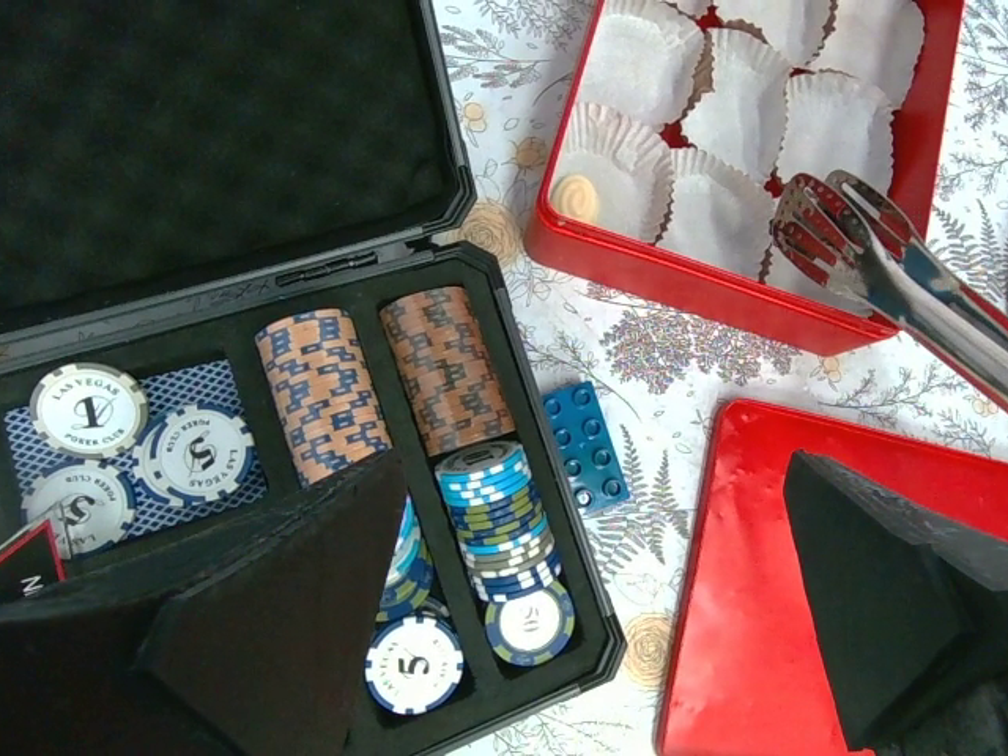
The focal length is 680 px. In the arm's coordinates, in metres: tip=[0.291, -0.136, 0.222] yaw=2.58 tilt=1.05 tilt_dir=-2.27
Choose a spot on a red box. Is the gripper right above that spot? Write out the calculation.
Red box: pixel (567, 244)
Spot straight below the gripper: (520, 483)
Offset right in the image ≈ 0.022 m
Offset up in the image ≈ 0.117 m
Image right, in the arm's axes = (cos(yaw), sin(yaw)) = (cos(2.58), sin(2.58)) = (-0.846, 0.533)
Image up, in the arm's axes = (-sin(yaw), cos(yaw)) = (-0.533, -0.846)
Move = offset right × image right + offset up × image up = 0.022 × (-0.846, 0.533) + 0.117 × (-0.533, -0.846) = (-0.081, -0.087) m
New position = tip + move = (0.291, -0.136) + (-0.081, -0.087) = (0.210, -0.223) m
Length of the move = √((-0.081)² + (-0.087)²) = 0.119 m
Lined up (within 0.02 m)? 0.119 ≥ 0.02, so no
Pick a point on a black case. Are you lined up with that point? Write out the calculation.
Black case: pixel (207, 180)
Spot straight below the gripper: (520, 483)
Offset right in the image ≈ -0.132 m
Offset up in the image ≈ 0.123 m
Image right, in the arm's axes = (cos(yaw), sin(yaw)) = (cos(2.58), sin(2.58)) = (-0.846, 0.533)
Image up, in the arm's axes = (-sin(yaw), cos(yaw)) = (-0.533, -0.846)
Move = offset right × image right + offset up × image up = -0.132 × (-0.846, 0.533) + 0.123 × (-0.533, -0.846) = (0.046, -0.174) m
New position = tip + move = (0.291, -0.136) + (0.046, -0.174) = (0.337, -0.310) m
Length of the move = √(0.046² + (-0.174)²) = 0.180 m
Lined up (within 0.02 m)? 0.180 ≥ 0.02, so no
